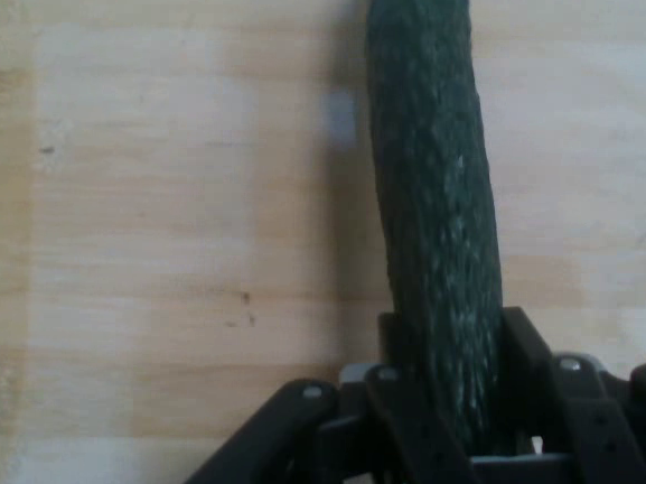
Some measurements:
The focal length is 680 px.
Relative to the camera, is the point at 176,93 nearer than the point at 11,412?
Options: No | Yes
No
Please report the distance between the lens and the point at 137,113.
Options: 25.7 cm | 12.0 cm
25.7 cm
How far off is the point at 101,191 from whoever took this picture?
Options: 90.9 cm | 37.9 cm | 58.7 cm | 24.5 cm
24.5 cm
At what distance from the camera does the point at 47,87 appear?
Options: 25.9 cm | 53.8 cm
25.9 cm
